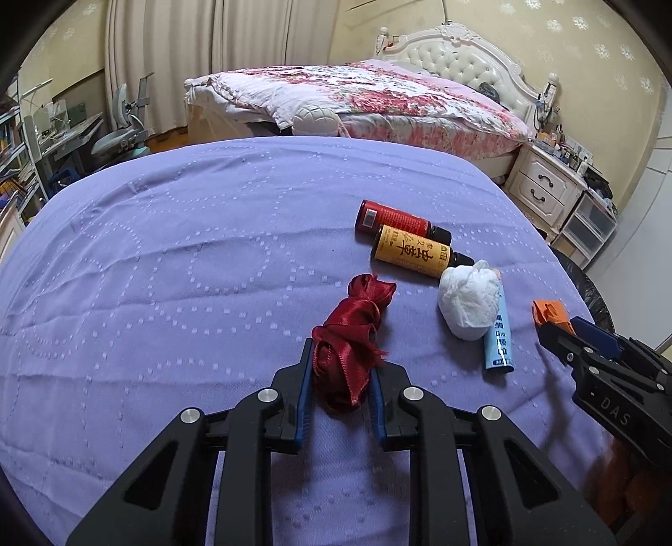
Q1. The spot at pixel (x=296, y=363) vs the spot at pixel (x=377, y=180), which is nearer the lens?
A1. The spot at pixel (x=296, y=363).

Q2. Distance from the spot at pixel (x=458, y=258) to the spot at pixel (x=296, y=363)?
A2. 120 millimeters.

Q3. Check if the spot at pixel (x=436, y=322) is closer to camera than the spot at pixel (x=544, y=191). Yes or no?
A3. Yes.

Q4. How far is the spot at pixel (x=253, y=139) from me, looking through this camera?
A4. 295 millimeters.

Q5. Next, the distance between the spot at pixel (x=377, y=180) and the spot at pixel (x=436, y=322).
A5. 165 millimeters.

